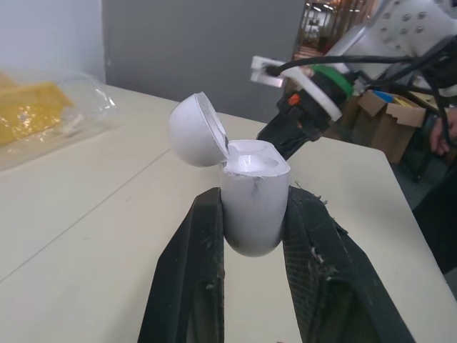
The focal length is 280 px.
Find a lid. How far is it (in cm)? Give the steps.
Location: (198, 139)
Endpoints: (181, 102), (210, 165)
Size in pixels = √((210 - 181)² + (165 - 102)²) = 69 px
True size ≈ 2.0 cm
Distance = focal length · true size / size in pixels = 280 · 2.0 / 69 = 8.1 cm
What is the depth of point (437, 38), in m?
0.238
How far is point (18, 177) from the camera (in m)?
0.344
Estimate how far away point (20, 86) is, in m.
0.405
